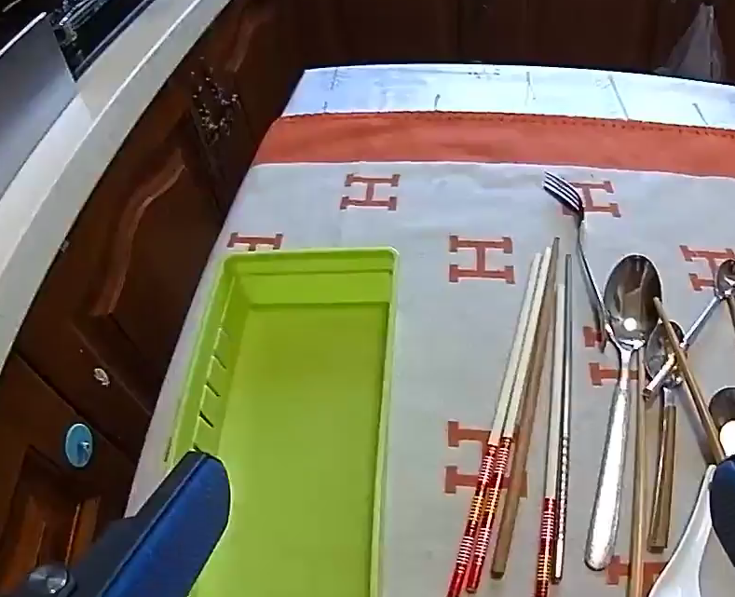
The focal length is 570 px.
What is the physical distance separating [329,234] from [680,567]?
0.335 metres

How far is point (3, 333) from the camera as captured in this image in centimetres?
33.2

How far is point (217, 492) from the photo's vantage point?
0.359 feet

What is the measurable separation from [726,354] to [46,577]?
382 millimetres

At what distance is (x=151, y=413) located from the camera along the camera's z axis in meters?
0.561

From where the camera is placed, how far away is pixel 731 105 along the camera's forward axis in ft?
1.639

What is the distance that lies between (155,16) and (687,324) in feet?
2.030

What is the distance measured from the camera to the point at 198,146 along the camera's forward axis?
2.171 ft

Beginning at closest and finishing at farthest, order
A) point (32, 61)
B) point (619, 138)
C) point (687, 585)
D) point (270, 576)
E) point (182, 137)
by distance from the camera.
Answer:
point (687, 585), point (270, 576), point (32, 61), point (619, 138), point (182, 137)

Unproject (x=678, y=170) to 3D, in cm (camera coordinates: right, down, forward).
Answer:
(26.8, -11.3, 43.6)

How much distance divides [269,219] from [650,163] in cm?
33.1

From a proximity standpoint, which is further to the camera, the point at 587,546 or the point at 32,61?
the point at 32,61

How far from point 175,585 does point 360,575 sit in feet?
0.705

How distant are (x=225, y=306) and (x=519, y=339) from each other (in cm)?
19.2

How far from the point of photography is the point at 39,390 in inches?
15.50

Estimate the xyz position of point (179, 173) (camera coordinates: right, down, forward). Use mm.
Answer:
(-220, -141, 626)

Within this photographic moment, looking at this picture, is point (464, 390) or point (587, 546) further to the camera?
point (464, 390)

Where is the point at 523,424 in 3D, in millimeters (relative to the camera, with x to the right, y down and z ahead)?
(89, 74, 318)

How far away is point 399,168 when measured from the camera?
0.480 metres

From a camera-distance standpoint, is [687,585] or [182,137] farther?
[182,137]

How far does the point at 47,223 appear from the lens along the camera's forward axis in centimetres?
37.7

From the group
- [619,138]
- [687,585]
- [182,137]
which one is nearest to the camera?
[687,585]

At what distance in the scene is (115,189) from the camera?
1.631 ft
